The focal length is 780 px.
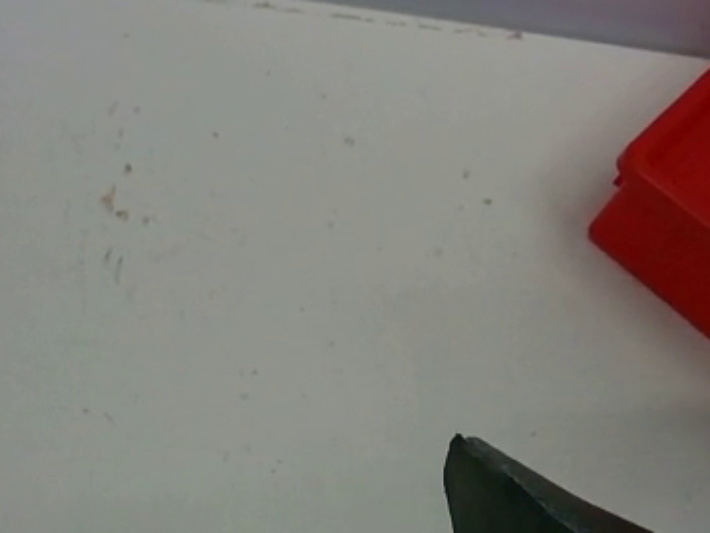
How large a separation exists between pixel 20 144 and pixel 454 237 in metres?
0.290

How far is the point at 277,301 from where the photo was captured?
0.461 metres

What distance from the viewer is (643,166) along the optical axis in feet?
1.719

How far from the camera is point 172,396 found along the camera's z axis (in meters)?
0.401

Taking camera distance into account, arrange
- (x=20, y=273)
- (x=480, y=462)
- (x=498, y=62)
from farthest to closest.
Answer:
(x=498, y=62), (x=20, y=273), (x=480, y=462)

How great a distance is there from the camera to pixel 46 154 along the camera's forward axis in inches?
18.63

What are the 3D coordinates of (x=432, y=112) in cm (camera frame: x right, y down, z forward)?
(5.8, -11.8, 61.6)

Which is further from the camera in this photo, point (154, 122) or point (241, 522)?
point (154, 122)

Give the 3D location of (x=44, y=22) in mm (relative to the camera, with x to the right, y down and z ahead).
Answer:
(-221, -174, 544)

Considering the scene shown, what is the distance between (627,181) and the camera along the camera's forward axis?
536 millimetres

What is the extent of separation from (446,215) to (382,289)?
0.089m

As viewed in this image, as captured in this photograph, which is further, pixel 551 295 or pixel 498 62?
pixel 498 62

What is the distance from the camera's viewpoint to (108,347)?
0.406 m

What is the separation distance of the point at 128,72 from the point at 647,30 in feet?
1.726

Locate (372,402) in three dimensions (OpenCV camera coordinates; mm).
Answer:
(10, 77, 440)

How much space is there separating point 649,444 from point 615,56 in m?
0.401

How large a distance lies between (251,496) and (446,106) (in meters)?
0.363

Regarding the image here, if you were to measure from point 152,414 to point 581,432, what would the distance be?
0.842 feet

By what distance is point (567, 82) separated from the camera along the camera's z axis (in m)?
0.698

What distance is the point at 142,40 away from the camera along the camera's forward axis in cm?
56.4

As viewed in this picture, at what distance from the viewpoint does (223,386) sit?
415 mm

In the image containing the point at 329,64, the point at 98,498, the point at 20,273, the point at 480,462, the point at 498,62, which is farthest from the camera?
the point at 498,62

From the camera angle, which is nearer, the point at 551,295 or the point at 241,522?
the point at 241,522
